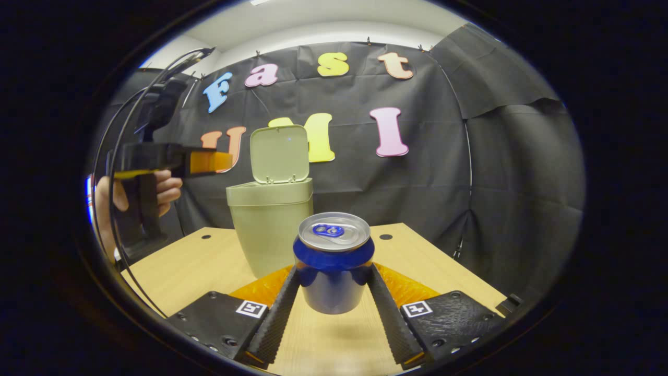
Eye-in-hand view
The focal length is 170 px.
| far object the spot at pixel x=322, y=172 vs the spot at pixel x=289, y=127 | the spot at pixel x=322, y=172 |
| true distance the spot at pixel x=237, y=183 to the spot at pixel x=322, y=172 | 48.2 centimetres |
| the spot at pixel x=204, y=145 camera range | 76.1 centimetres |
